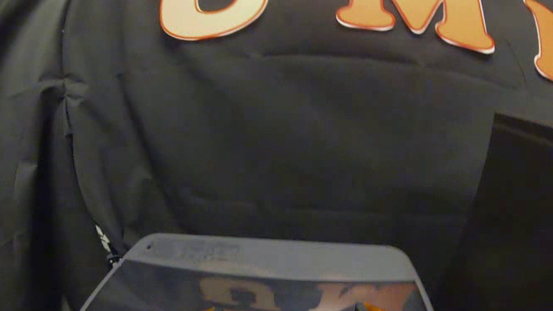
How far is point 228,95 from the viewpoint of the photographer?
606 mm

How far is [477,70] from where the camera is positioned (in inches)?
18.51

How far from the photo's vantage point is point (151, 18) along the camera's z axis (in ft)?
1.908

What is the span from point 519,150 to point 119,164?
0.849 m

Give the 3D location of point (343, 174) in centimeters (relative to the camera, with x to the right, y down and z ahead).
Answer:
(14.9, 4.7, 60.4)

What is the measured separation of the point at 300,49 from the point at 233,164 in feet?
1.116

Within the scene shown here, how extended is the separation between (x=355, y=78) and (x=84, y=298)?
3.480 feet

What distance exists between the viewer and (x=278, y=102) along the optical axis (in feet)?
1.930

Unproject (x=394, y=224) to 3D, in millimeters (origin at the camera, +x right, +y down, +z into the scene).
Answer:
(290, 185, 611)

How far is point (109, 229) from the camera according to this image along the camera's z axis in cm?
69.2

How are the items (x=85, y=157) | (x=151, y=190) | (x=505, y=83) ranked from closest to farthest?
(x=505, y=83) → (x=85, y=157) → (x=151, y=190)

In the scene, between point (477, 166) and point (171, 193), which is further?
point (171, 193)

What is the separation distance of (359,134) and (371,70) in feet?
0.530

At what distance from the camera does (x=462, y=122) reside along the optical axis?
1.676 ft

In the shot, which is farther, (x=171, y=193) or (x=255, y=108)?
(x=171, y=193)

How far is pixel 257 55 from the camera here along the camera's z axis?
0.567 meters

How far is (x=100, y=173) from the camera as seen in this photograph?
665 mm

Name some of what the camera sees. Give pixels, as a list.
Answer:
- washing machine (251, 261)
